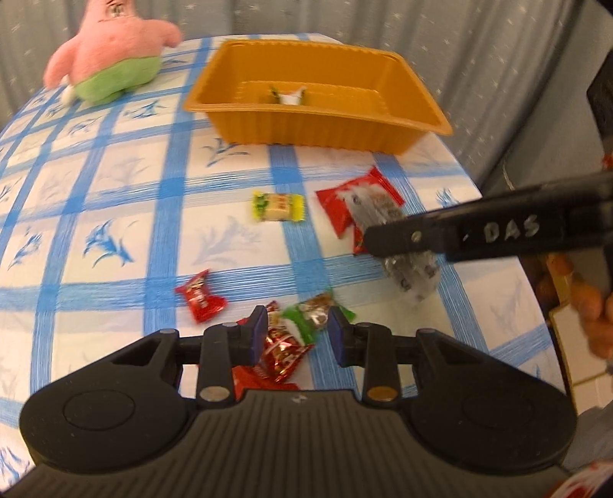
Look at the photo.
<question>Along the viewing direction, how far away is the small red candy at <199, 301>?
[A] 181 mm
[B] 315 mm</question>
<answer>[A]</answer>
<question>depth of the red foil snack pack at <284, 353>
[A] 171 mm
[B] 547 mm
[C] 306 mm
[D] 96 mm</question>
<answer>[A]</answer>
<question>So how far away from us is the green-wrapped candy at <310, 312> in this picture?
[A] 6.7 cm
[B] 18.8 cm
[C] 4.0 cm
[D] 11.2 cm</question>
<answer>[B]</answer>
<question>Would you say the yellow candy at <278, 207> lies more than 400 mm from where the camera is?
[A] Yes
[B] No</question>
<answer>[B]</answer>
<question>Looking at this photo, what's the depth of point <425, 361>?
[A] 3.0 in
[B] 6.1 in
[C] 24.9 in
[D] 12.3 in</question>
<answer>[A]</answer>
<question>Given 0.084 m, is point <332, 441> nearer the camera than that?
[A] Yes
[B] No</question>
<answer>[A]</answer>
